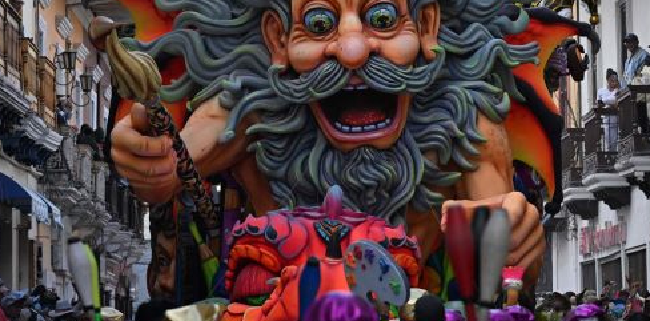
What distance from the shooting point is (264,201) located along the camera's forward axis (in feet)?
48.6

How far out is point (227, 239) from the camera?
1427 centimetres

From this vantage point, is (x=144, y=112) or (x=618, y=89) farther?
(x=618, y=89)

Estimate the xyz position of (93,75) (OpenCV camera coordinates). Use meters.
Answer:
(-5.07, -1.87, 49.08)

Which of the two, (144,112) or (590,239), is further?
(590,239)

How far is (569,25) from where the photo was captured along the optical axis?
15.0 metres

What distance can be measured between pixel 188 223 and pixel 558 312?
11.9 ft

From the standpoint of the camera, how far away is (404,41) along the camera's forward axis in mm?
14207

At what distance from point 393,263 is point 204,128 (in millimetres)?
2016

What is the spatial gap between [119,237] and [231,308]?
3905cm

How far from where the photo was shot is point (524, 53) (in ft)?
48.1

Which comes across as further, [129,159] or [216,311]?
[129,159]

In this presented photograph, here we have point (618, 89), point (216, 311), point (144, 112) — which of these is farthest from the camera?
point (618, 89)

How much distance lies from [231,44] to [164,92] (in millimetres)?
542

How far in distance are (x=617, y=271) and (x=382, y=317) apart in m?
24.7

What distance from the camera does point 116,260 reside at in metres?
55.1

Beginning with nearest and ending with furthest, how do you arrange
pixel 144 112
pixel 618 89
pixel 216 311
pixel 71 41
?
pixel 216 311 < pixel 144 112 < pixel 618 89 < pixel 71 41

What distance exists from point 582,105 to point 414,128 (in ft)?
88.6

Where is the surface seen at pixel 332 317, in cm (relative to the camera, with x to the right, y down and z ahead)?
(2, 49, 698)

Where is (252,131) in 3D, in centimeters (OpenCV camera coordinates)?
(-47, -19, 1440)

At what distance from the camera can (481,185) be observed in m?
14.4

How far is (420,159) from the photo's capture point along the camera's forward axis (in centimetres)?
1431

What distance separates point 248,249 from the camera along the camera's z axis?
13.7 metres
